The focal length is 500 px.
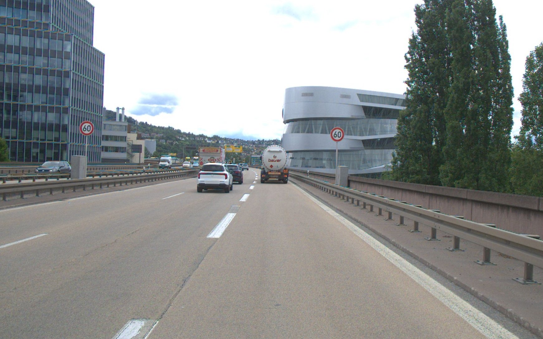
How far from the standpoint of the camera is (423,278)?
718cm

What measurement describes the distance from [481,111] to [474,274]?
30934 mm

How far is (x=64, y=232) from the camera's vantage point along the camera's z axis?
11694 millimetres

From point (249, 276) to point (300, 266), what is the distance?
3.49 ft

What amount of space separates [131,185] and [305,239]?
25729mm

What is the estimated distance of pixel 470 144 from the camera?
36609 mm

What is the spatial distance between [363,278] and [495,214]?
4347mm

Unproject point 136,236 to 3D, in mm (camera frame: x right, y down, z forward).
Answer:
(-2956, 1400, 11136)

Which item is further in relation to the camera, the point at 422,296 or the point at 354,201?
the point at 354,201

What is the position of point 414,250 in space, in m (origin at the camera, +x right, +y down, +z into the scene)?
(2.63, 1.42, 9.21)

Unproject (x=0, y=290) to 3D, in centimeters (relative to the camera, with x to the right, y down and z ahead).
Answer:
(-326, 139, 616)

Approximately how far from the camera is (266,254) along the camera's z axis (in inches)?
354

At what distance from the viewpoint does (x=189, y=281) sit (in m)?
6.82

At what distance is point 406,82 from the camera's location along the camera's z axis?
4858 centimetres

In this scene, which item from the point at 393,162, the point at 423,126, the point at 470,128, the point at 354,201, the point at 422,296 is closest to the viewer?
the point at 422,296

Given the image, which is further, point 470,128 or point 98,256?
point 470,128

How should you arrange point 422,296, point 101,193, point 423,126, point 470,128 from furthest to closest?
1. point 423,126
2. point 470,128
3. point 101,193
4. point 422,296

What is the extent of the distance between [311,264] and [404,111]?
141ft

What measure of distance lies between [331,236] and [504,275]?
4874mm

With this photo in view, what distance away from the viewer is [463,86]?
36455 millimetres

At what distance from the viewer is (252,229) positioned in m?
12.6

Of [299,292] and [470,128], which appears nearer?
[299,292]

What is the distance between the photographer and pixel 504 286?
21.0 feet
